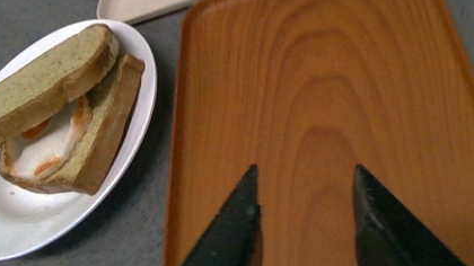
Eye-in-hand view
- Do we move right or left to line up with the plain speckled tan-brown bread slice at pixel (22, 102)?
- Left
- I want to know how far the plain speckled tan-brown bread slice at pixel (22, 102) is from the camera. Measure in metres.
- 0.328m
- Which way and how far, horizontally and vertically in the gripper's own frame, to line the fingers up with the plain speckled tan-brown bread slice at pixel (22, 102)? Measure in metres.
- 0.183m to the left and 0.112m down
